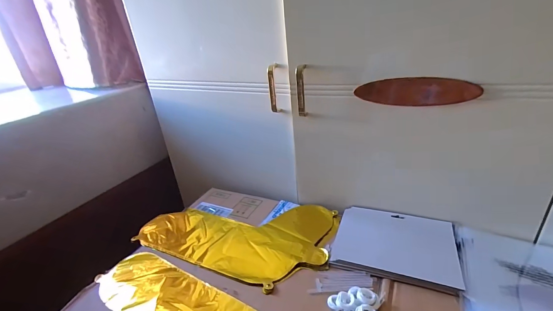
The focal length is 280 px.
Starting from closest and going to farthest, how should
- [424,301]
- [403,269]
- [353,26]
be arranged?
1. [424,301]
2. [403,269]
3. [353,26]

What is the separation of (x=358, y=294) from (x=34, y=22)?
5.581ft

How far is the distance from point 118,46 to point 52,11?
0.243m

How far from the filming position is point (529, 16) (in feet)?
1.813

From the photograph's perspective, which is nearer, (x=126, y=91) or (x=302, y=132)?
(x=302, y=132)

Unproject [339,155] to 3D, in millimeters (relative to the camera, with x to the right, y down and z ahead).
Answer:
(148, 0, 657)

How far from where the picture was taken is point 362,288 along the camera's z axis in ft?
1.444

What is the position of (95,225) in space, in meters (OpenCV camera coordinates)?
(-0.566, 0.219, 0.875)

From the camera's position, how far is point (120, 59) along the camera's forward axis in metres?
1.056

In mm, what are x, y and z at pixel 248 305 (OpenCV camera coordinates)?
(-44, 239, 443)

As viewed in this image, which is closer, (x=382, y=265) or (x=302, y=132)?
(x=382, y=265)

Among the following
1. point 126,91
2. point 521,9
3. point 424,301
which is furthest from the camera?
point 126,91

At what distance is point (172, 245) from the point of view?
59.9 centimetres

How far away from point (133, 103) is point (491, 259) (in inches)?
45.47

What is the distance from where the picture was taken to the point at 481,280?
0.436 metres

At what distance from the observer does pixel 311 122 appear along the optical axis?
60.7cm

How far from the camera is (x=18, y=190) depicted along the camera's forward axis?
2.405 ft

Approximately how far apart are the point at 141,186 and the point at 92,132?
0.824 feet

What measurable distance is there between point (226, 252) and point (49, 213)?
724 millimetres

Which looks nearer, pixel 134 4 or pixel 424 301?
pixel 424 301

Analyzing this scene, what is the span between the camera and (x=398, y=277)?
0.467 meters

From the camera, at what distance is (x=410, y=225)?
563 mm

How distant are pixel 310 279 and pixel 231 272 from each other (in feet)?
0.468
